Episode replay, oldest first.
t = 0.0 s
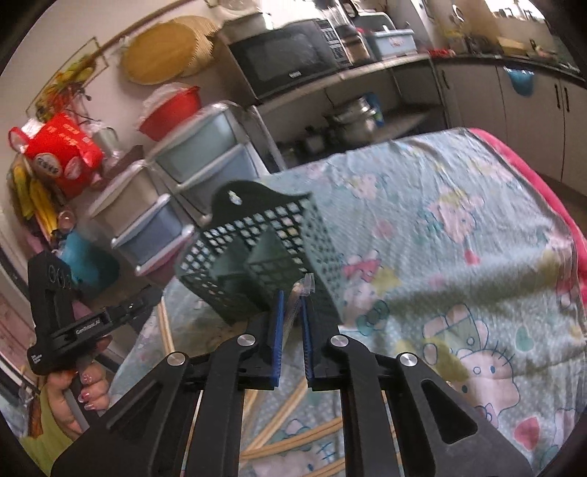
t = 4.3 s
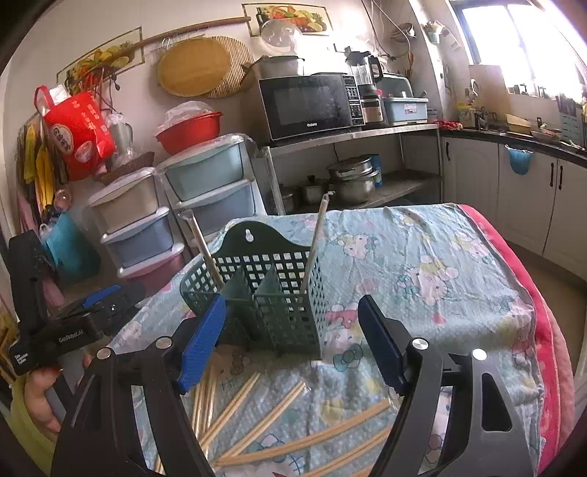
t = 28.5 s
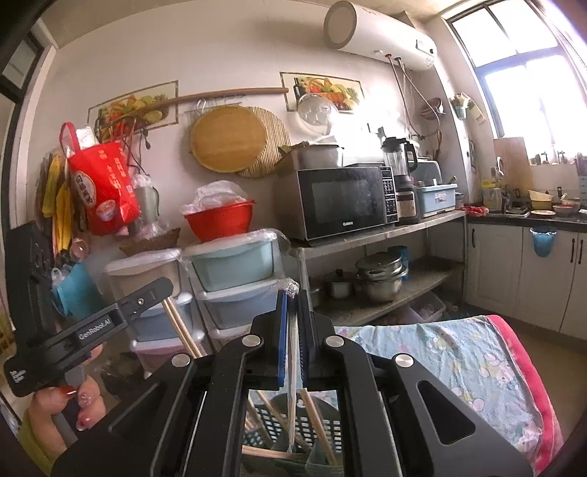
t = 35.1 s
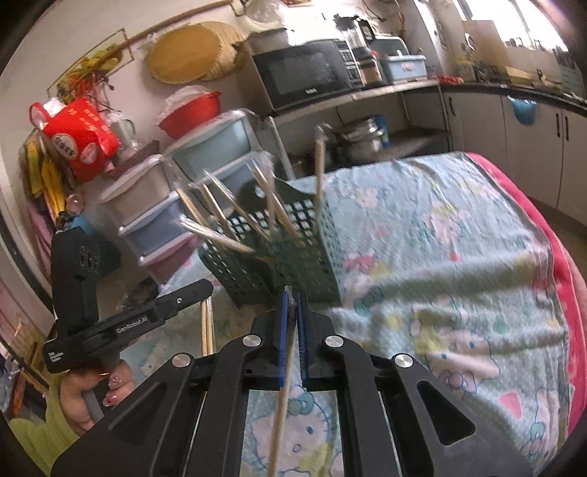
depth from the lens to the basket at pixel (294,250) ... 9.5 in.
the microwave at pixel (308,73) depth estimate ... 28.3 in.
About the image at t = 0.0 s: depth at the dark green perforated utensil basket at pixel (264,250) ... 9.0 in.
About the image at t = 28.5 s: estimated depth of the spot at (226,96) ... 38.4 in.
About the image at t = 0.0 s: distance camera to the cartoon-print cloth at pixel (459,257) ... 8.1 in.
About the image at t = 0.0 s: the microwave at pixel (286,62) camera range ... 25.1 in.
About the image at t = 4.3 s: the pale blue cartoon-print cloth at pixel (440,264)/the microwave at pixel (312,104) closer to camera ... The pale blue cartoon-print cloth.
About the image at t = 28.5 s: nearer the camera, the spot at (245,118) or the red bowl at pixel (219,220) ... The red bowl at pixel (219,220).
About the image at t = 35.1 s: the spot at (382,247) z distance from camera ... 12.7 in.
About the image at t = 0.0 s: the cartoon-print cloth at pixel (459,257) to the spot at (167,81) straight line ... 47.6 in.
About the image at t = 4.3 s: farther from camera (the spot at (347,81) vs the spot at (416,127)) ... The spot at (416,127).
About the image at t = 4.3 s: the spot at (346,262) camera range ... 16.6 in.
